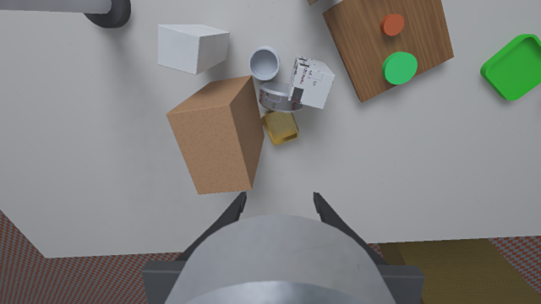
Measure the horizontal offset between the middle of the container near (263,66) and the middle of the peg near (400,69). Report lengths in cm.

23.8cm.

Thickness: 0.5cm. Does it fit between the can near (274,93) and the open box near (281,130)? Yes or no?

Yes.

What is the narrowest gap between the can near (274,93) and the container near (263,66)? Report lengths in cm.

0.7cm.

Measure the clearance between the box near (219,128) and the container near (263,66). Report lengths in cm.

1.0cm.

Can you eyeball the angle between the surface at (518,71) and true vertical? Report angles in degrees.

90°.

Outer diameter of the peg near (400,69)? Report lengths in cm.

5.2cm.

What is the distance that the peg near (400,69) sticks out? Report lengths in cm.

1.7cm.

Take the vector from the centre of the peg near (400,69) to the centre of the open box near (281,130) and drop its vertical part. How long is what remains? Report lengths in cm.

24.0cm.

